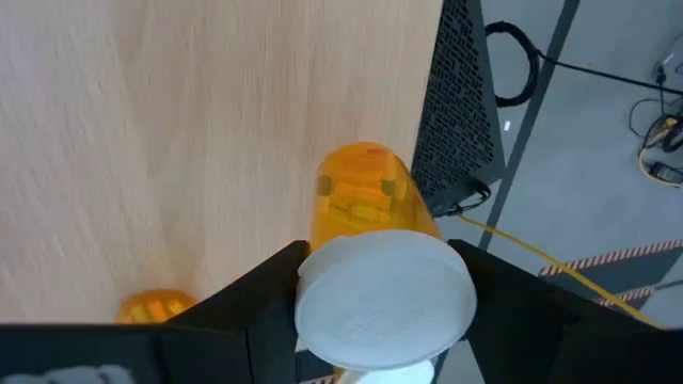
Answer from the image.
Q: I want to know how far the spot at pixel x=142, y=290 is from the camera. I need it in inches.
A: Somewhere near 6.4 in.
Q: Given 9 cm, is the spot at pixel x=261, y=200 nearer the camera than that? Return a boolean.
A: False
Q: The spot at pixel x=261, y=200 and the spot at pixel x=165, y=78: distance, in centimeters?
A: I'd say 6.2 cm.
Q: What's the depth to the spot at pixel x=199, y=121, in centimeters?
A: About 13.0 cm.
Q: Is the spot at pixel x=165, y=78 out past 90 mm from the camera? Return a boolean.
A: True
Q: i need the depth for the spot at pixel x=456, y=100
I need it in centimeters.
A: Roughly 67.1 cm from the viewpoint.
